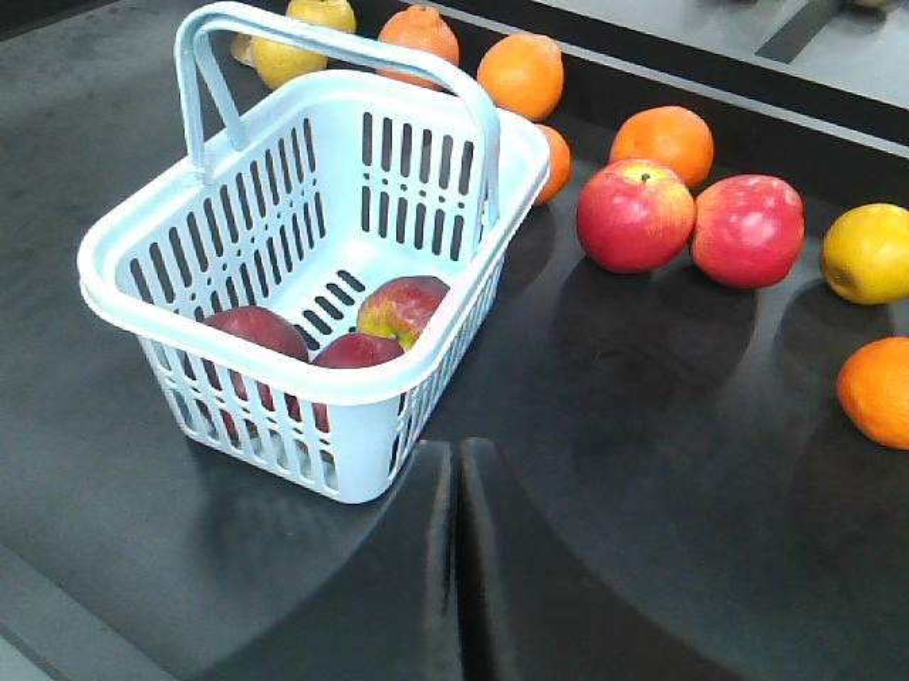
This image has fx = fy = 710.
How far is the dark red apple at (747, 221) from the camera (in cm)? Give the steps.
Real size ≈ 8.7 cm
Edge pixels: (747, 175), (747, 288)
Size in pixels = 288 - 175 = 113 px
Depth = focal length · real size / size in pixels = 710 · 8.7 / 113 = 54.7 cm
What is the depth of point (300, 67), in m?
0.741
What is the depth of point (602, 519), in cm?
42.3
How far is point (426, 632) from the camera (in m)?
0.067
